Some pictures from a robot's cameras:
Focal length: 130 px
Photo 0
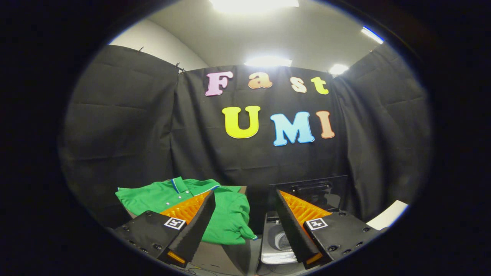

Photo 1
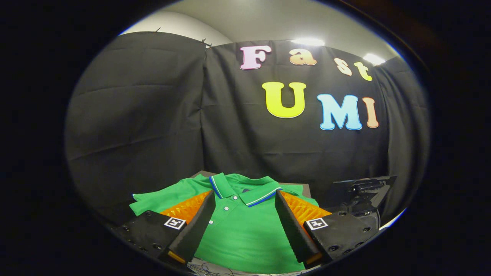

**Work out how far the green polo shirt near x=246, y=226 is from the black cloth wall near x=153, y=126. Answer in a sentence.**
The black cloth wall near x=153, y=126 lies at a distance from the green polo shirt near x=246, y=226 of about 697 mm.

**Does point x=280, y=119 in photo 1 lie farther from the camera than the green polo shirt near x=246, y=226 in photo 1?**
yes

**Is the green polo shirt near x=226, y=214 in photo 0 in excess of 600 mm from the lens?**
no

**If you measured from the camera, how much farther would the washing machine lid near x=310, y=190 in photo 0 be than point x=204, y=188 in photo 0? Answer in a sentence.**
How much farther the washing machine lid near x=310, y=190 in photo 0 is than point x=204, y=188 in photo 0 from the camera: 57 mm.

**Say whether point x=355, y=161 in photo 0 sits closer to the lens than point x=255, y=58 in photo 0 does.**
yes

